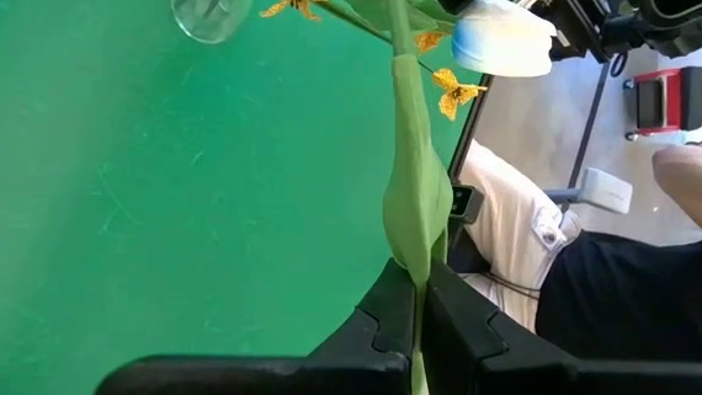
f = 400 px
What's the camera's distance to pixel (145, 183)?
I'd say 0.361 metres.

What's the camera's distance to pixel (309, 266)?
I'd say 0.456 metres.

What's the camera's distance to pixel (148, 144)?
I'd say 0.360 metres.

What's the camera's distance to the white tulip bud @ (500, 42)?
I'd say 0.170 metres.

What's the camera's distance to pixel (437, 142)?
I'd say 0.560 metres.

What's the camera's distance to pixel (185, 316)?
I'd say 0.385 metres.

